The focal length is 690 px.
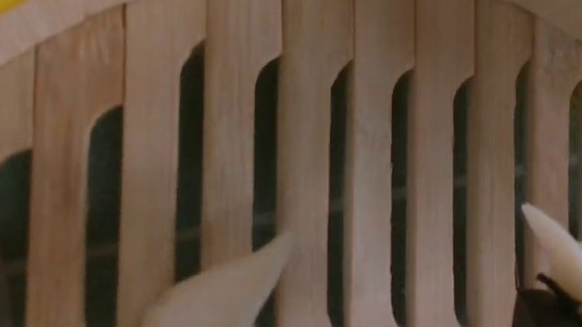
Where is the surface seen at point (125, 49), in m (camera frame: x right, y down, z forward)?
(-0.030, -0.021, 0.128)

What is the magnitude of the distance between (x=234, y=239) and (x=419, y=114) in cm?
4.6

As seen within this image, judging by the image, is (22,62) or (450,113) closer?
(22,62)

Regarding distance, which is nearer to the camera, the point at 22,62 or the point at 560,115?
the point at 22,62

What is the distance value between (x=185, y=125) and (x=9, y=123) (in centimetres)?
2.9

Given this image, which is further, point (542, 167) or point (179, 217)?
point (542, 167)

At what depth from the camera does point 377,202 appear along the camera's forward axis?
138mm

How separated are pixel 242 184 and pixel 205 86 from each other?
0.064ft

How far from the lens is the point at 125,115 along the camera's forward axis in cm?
12.6

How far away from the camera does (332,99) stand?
140 millimetres

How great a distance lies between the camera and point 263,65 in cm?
13.4

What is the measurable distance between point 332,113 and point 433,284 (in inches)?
1.60

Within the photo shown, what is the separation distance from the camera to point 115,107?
0.128 metres

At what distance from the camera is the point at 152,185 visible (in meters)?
0.127

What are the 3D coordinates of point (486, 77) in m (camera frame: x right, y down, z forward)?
(0.042, -0.018, 0.145)

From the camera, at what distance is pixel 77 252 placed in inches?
4.81

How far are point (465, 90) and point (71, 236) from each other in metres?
0.083

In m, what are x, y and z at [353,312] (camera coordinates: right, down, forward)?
(0.012, 0.029, 0.134)

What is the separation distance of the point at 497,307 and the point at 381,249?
0.093 ft

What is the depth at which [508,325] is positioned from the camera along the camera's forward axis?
0.463ft

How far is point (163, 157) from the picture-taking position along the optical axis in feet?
0.418
